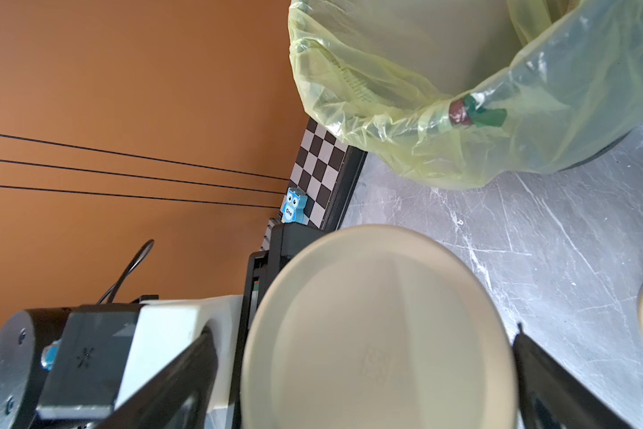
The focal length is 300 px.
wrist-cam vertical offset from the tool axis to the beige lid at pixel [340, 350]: 7 millimetres up.
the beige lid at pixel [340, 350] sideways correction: 7 millimetres left.
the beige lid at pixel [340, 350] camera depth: 88 millimetres.
